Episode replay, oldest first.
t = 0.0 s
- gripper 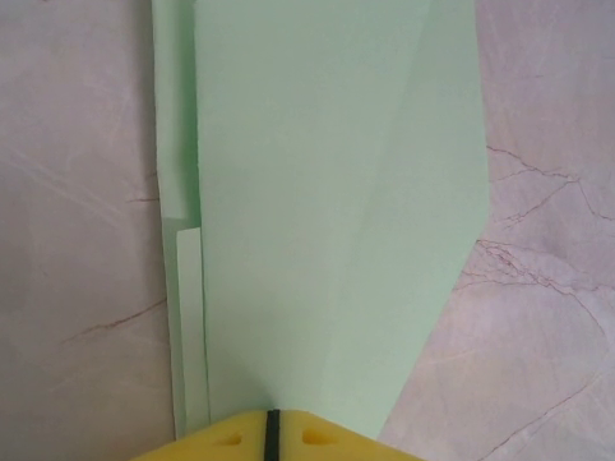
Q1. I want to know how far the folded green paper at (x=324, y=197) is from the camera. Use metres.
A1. about 0.101m

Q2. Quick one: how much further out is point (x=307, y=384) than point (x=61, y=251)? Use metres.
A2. about 0.026m

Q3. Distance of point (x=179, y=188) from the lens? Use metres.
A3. about 0.083m

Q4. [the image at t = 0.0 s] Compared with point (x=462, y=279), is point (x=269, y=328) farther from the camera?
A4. no

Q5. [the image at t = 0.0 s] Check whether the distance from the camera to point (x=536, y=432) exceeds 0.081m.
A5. yes

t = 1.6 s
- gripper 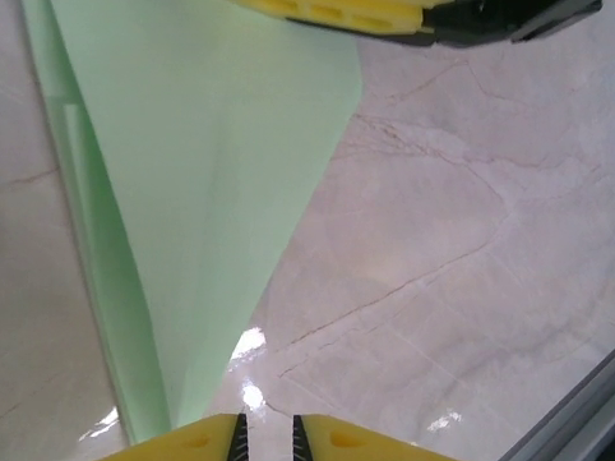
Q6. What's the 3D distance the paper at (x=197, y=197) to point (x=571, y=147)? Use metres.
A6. about 0.192m

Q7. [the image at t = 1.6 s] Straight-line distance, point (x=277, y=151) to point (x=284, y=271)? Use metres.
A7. about 0.034m

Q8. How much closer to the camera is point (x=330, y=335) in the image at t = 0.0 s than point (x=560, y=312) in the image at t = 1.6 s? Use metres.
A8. 0.141m

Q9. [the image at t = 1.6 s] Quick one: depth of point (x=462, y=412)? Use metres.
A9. about 0.198m

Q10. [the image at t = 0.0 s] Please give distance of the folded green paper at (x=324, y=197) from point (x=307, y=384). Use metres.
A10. about 0.037m

